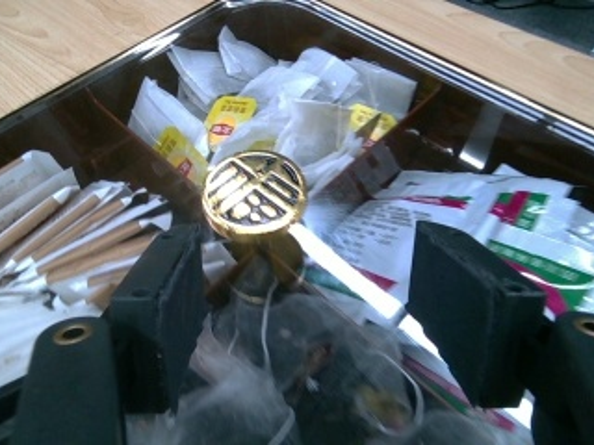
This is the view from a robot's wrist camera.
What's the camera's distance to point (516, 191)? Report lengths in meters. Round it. It's roughly 0.17 m from the lens.
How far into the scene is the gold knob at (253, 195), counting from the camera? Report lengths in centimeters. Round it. 14 cm, roughly.
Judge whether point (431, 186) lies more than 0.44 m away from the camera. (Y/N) N.
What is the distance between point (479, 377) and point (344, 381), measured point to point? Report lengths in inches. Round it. About 2 in.
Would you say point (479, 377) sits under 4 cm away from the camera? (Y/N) N.
